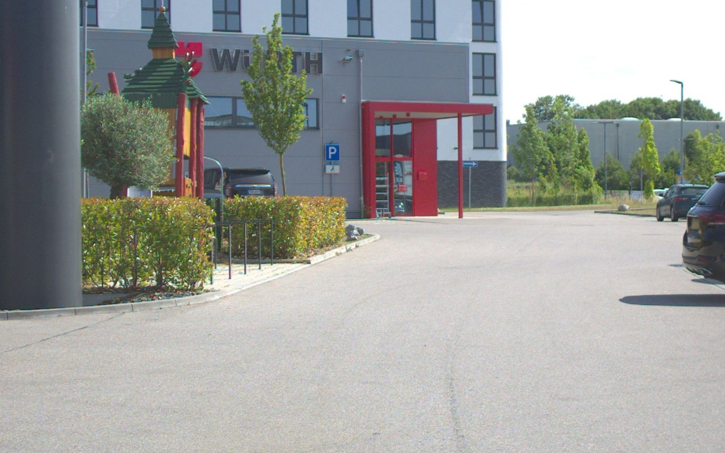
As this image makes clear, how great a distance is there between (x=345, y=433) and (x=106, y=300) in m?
10.4

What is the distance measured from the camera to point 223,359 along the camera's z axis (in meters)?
14.0

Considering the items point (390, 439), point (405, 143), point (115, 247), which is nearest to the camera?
point (390, 439)

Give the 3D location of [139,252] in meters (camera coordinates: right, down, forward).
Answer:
(-2.79, 0.33, 20.46)

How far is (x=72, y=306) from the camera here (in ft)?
61.1

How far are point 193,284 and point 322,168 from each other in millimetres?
40492

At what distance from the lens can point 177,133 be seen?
27.8 meters

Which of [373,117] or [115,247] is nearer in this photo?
[115,247]

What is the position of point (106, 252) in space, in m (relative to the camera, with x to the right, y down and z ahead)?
(-3.20, 0.32, 20.42)

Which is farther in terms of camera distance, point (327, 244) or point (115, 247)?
point (327, 244)

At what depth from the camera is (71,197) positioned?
18628 millimetres

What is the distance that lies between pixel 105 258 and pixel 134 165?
6.84 metres

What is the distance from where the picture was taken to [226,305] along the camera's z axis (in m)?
19.0

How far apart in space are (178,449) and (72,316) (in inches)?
322

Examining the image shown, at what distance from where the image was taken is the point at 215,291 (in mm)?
20226

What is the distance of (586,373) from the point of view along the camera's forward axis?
13.2 meters

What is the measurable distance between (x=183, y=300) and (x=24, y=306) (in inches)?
70.3

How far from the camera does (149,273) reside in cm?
2042

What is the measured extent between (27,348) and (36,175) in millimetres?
4359

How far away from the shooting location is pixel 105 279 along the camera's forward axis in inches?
852

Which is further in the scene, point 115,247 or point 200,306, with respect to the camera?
point 115,247

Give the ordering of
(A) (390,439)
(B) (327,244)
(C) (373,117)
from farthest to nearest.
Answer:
(C) (373,117), (B) (327,244), (A) (390,439)

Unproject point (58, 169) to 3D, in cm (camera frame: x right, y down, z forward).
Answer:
(-345, -64, 1859)
